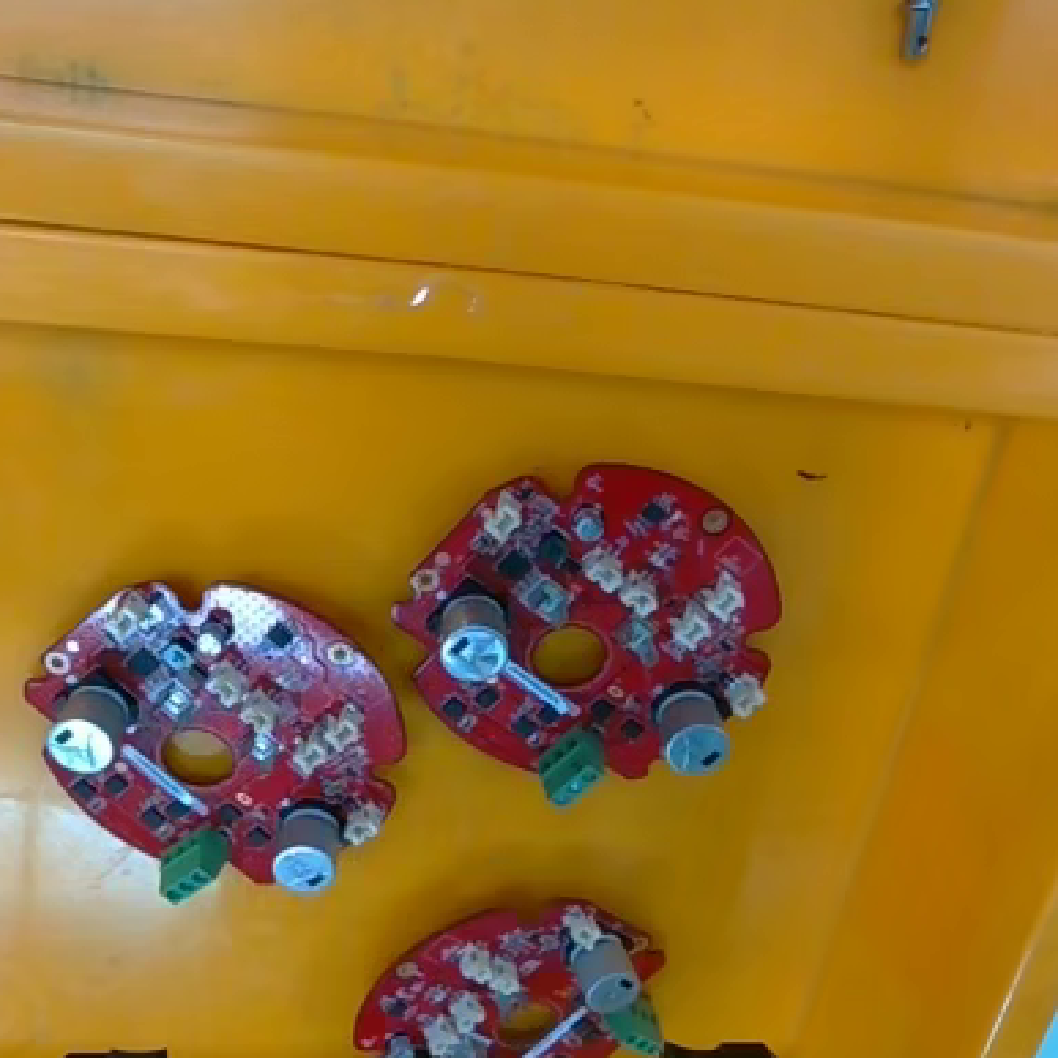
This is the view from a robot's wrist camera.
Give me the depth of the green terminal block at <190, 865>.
around 277 millimeters
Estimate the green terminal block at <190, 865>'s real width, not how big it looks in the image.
around 19 millimeters
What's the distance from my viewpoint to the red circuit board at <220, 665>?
around 257 millimeters
